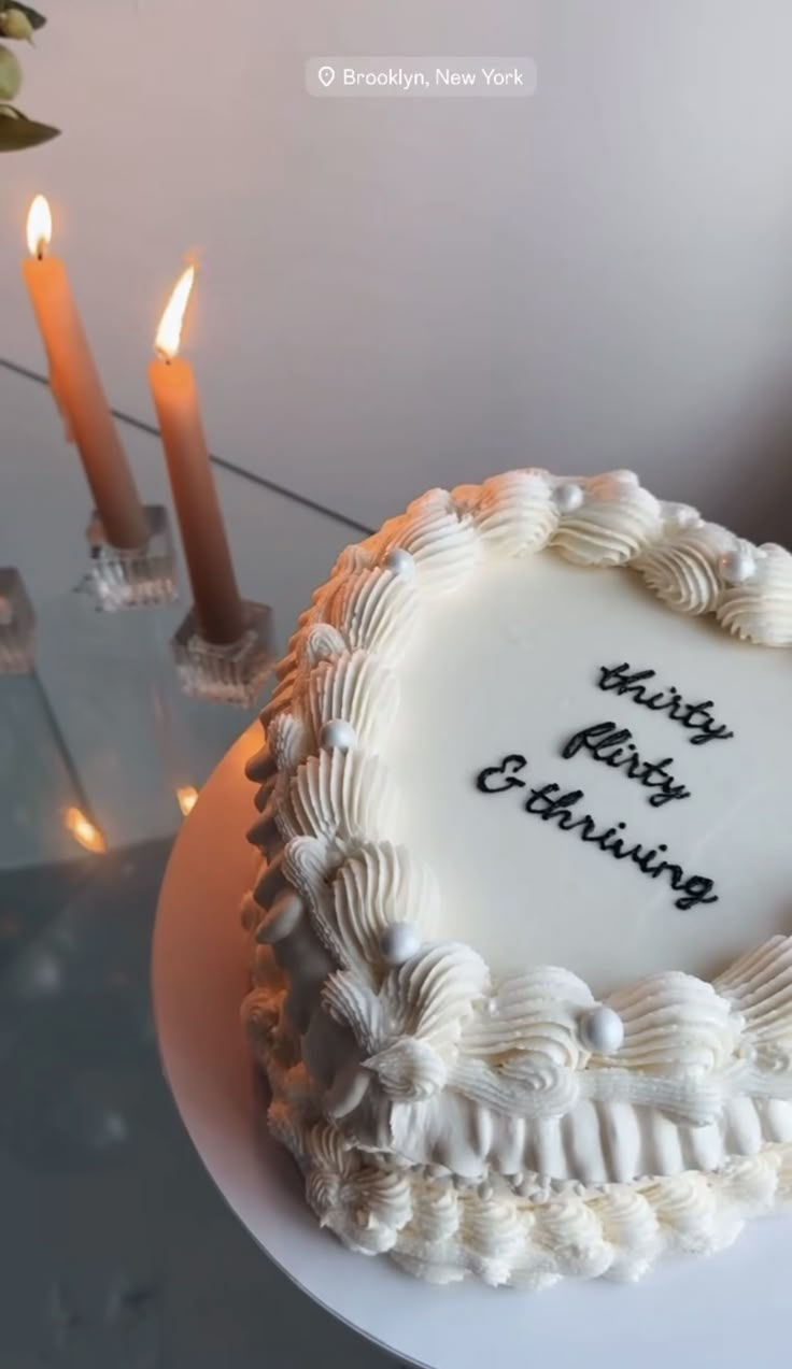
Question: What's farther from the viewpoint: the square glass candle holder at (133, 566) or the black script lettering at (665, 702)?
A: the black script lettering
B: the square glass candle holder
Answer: B: the square glass candle holder

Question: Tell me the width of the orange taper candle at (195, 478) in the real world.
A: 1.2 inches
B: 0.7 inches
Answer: B: 0.7 inches

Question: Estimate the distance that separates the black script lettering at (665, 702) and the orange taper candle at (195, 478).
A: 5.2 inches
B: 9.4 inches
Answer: B: 9.4 inches

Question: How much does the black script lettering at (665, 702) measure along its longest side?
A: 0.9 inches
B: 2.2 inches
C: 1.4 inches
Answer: B: 2.2 inches

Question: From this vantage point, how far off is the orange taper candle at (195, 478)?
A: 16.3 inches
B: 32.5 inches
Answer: B: 32.5 inches

